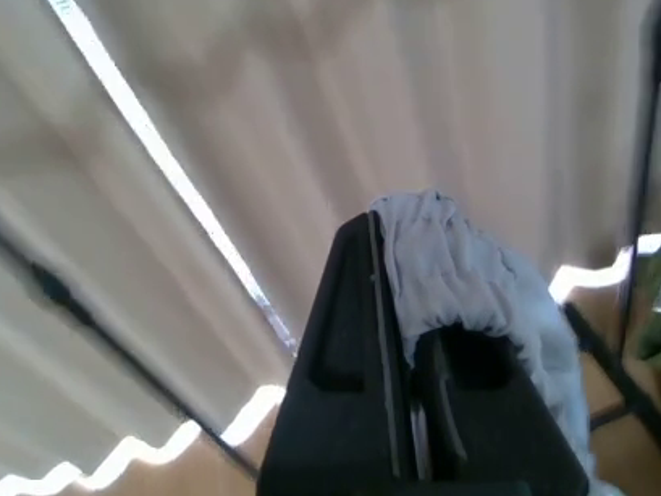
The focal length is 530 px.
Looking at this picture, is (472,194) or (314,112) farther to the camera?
(472,194)

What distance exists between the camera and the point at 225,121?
0.809 metres

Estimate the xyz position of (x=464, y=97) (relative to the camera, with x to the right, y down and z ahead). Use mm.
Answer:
(221, -249, 871)

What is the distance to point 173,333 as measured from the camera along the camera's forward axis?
1.070 m

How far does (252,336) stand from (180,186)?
412 mm

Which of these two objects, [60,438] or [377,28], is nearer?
[377,28]

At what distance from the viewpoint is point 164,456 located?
131.1 centimetres

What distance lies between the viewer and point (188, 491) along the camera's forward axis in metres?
1.230

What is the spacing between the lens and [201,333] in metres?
1.117

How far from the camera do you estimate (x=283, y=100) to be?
0.772m

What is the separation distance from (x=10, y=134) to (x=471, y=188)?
2.454ft

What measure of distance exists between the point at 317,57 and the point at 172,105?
21.9 centimetres

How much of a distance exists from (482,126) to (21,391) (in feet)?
3.438

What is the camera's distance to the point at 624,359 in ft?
3.536

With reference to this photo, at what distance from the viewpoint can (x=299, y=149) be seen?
828mm

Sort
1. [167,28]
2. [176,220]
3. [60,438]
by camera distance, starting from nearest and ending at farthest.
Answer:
[167,28] → [176,220] → [60,438]

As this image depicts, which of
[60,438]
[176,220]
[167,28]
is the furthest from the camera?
[60,438]

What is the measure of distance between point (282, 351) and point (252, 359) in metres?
0.094

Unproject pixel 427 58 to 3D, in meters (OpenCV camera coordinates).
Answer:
(0.147, -0.289, 0.805)

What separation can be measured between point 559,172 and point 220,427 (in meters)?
0.957

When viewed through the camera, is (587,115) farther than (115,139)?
Yes

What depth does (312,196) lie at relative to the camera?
0.902m

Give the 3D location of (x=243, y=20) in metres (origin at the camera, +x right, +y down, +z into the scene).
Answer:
(-0.113, -0.294, 0.689)
